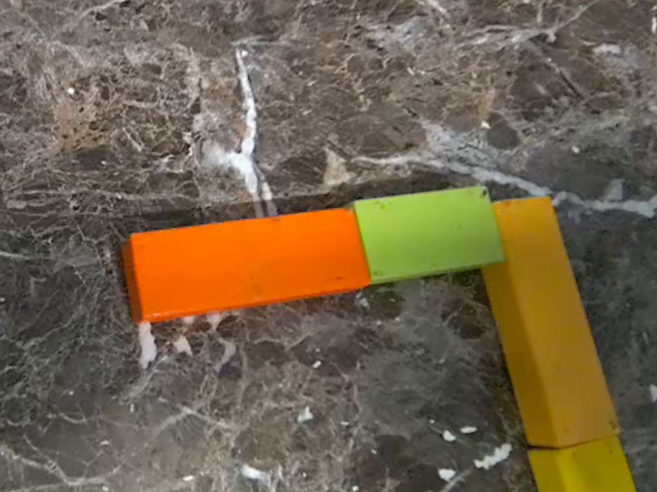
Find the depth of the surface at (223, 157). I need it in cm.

about 24.3 centimeters

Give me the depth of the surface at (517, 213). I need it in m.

about 0.287 meters

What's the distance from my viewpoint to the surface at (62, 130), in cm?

about 21.2 centimeters

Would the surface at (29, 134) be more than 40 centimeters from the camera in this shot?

no

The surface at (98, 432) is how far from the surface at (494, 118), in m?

about 0.219 meters

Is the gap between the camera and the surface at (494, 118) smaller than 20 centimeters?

no

